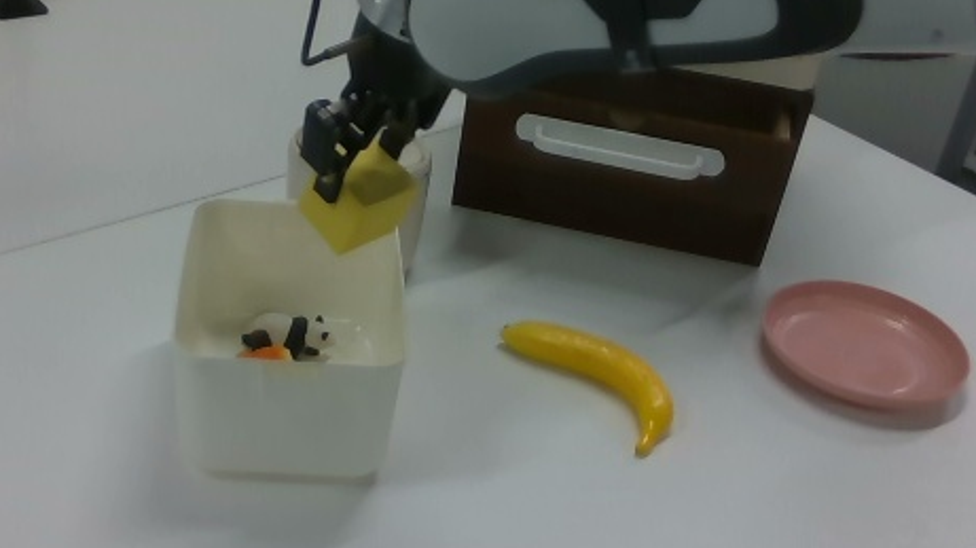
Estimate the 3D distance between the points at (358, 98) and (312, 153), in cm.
6.1
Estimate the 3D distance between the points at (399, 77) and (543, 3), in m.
0.223
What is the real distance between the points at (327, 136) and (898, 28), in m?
0.411
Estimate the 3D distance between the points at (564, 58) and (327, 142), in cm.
26.4
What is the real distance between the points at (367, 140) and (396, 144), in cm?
6.9
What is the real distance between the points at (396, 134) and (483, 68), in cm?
29.5
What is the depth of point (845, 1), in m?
0.621
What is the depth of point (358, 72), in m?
0.918
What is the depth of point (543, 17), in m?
0.696
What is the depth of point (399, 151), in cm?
102.5
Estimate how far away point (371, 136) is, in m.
0.959
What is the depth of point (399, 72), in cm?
90.1
